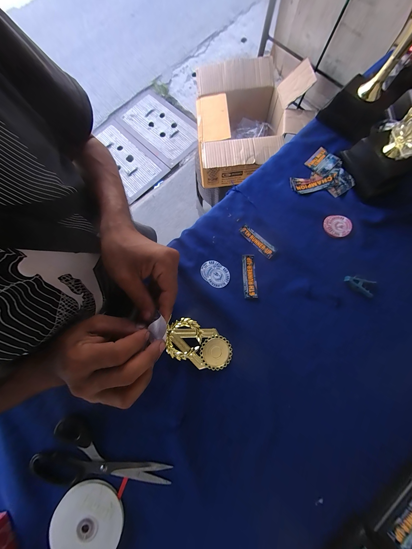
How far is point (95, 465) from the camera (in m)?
0.31
